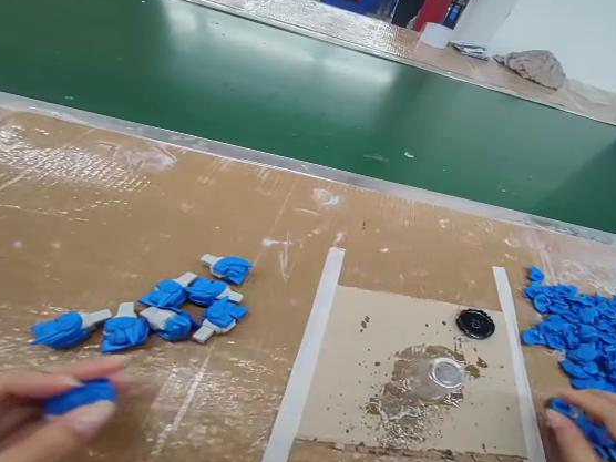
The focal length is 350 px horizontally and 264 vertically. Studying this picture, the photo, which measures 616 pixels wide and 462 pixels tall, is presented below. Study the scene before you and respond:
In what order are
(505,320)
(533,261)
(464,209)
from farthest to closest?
(464,209) → (533,261) → (505,320)

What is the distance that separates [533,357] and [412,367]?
4.70 inches

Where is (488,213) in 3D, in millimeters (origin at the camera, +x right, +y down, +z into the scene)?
(235, -30, 425)

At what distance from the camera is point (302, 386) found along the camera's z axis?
0.800 ft

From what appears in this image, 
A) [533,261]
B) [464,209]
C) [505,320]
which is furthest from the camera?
[464,209]

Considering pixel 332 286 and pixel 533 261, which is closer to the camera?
pixel 332 286

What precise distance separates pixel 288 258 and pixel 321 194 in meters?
0.115

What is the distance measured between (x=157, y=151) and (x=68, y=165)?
0.260 feet

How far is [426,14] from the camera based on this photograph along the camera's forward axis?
152.5 cm

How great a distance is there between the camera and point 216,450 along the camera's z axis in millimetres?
217

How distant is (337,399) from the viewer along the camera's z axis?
240 mm

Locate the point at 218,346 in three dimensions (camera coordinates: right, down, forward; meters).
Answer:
(-0.059, 0.107, 0.263)

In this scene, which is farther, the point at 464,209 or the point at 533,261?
the point at 464,209

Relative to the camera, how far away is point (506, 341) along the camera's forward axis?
286 mm

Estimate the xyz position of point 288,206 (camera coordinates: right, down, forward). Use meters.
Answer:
(-0.016, -0.033, 0.373)

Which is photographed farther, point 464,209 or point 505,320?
point 464,209

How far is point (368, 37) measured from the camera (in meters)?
0.895

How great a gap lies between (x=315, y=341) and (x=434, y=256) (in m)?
0.167

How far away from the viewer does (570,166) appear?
1.268 m

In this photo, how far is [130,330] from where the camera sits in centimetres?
24.6

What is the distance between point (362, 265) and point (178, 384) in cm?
18.0

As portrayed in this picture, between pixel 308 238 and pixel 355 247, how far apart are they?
47mm

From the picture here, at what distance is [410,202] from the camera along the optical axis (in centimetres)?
40.8
